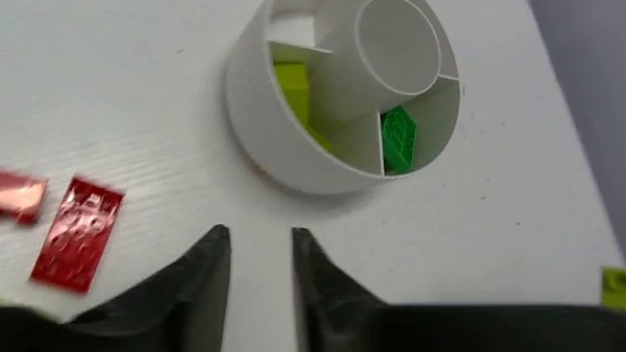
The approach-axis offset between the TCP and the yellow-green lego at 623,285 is 0.4 in.
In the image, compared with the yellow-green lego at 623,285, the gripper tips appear higher.
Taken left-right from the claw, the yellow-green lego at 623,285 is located 6.3 in to the right.
